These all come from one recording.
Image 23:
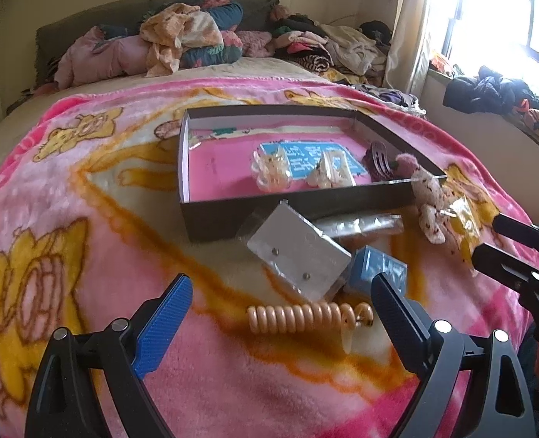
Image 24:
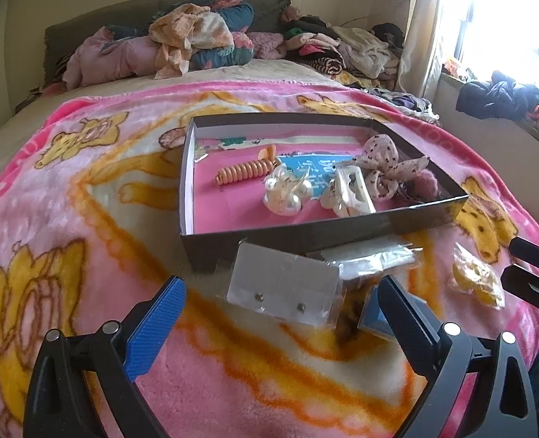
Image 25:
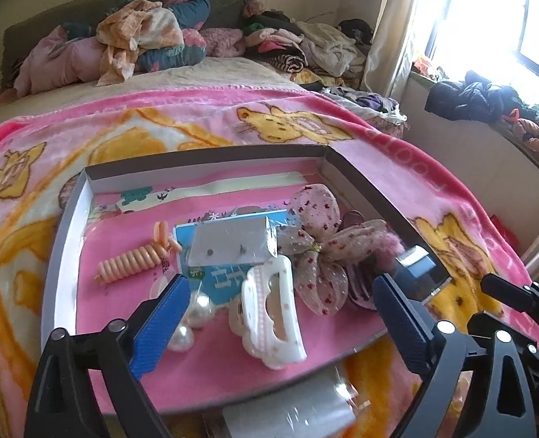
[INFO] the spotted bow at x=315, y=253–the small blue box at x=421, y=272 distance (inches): 3.3
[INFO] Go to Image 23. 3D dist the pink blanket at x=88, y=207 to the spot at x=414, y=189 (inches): 12.6
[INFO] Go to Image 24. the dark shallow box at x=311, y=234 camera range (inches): 6.4
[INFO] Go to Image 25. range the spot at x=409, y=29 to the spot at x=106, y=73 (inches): 71.2
